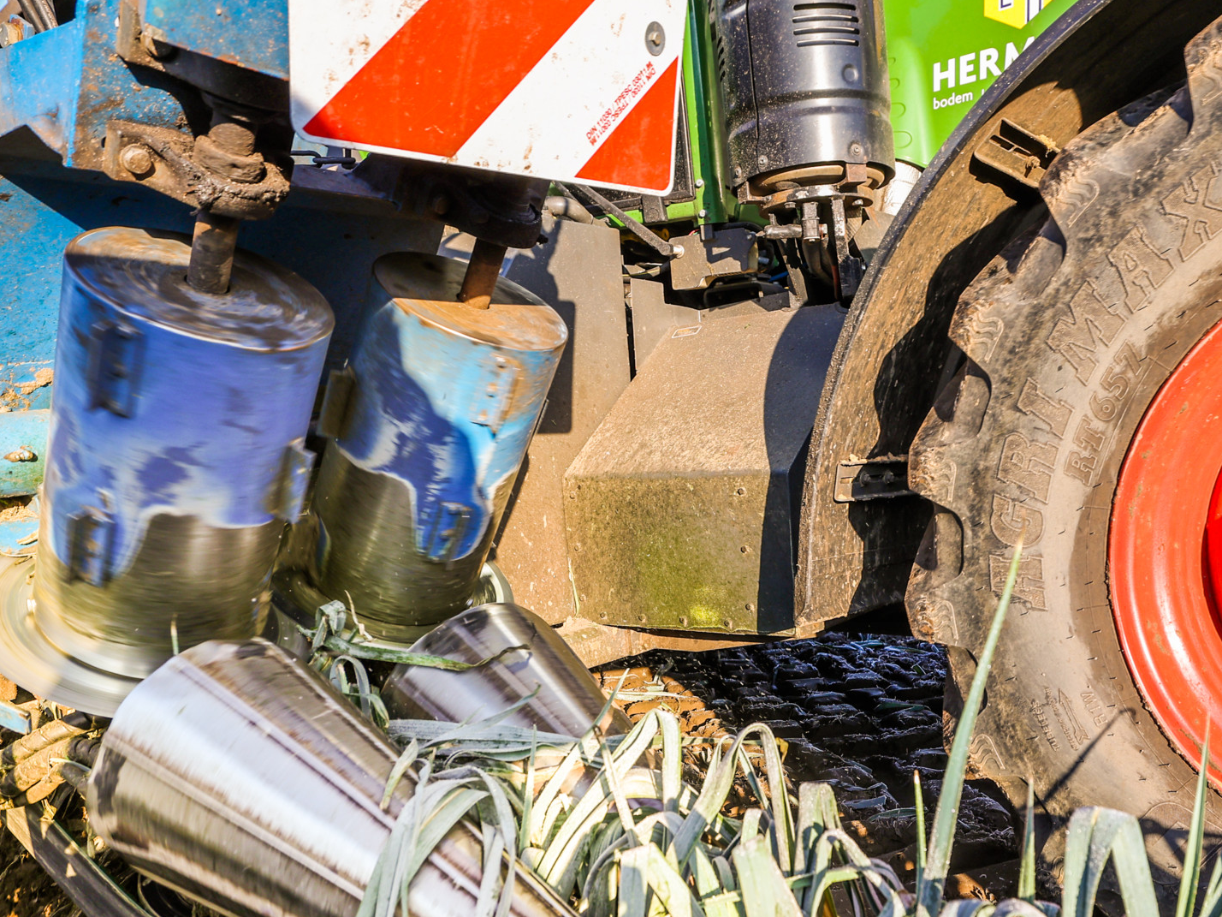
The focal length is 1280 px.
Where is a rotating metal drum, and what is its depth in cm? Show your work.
Position in the image: (156, 467)
Opposite edges: (74, 706), (241, 253)
Size in the image = sqrt((241 - 74)**2 + (706 - 253)**2) = 483 px
True size ~ 50.0 cm
Distance from the camera = focal length * true size / size in the image = 1280 * 50.0 / 483 = 132.5 cm
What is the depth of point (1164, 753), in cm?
132.1
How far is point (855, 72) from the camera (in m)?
1.740
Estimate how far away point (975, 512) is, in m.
1.313
